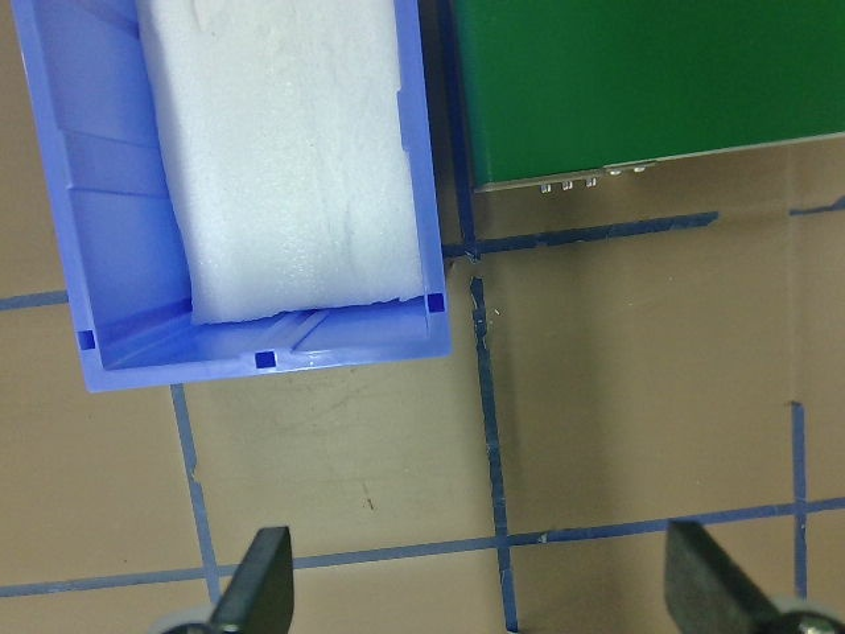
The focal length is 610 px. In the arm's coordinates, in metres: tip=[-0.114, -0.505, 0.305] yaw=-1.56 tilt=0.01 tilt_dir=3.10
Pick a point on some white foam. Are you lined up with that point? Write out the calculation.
White foam: at (285, 161)
Where the gripper would land: (445, 345)
Offset right in the image ≈ -0.103 m
Offset up in the image ≈ 0.133 m
Image right, in the arm's axes = (cos(yaw), sin(yaw)) = (cos(-1.56), sin(-1.56)) = (0.011, -1.000)
Image up, in the arm's axes = (-sin(yaw), cos(yaw)) = (1.000, 0.011)
Move = offset right · image right + offset up · image up = -0.103 · (0.011, -1.000) + 0.133 · (1.000, 0.011) = (0.132, 0.104) m
Target = tip + move = (-0.114, -0.505) + (0.132, 0.104) = (0.018, -0.401) m
Distance to move = √(0.132² + 0.104²) = 0.168 m
Lined up (within 0.02 m)? 0.168 ≥ 0.02, so no
